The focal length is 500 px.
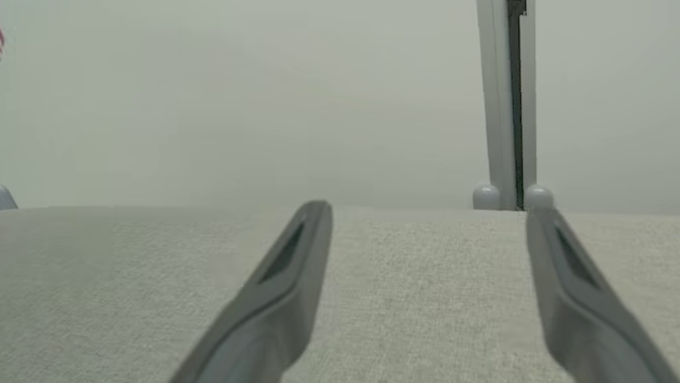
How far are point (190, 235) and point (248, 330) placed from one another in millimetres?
387

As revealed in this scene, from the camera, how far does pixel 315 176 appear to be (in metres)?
0.773

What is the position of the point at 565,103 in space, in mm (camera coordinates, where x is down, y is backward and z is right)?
(-110, -573, 277)

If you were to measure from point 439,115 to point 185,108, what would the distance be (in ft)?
1.310

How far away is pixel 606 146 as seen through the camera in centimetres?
57.3

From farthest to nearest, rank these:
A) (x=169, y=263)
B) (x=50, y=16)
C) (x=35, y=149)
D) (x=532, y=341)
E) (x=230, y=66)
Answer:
1. (x=35, y=149)
2. (x=50, y=16)
3. (x=230, y=66)
4. (x=169, y=263)
5. (x=532, y=341)

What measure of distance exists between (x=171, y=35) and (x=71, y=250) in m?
0.406

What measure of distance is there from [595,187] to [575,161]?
0.046 meters

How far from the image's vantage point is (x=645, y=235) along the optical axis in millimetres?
312

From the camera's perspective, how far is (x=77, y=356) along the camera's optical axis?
1.036ft

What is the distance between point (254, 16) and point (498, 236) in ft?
1.615

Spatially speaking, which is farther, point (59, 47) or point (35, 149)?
point (35, 149)

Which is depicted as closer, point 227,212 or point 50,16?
point 227,212

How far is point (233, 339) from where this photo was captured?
0.251ft

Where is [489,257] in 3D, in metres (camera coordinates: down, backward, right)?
(0.044, -0.319, 0.099)

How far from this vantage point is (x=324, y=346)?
273mm

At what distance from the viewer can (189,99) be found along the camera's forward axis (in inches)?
31.55

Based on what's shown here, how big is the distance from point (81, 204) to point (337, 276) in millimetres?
836

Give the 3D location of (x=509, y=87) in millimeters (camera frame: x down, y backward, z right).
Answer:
(-133, -600, 213)

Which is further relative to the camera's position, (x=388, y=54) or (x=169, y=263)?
(x=388, y=54)

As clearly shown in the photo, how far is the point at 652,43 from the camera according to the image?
0.500 meters

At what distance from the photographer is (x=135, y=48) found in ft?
2.615

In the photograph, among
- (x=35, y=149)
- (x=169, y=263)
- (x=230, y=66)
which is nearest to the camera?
(x=169, y=263)
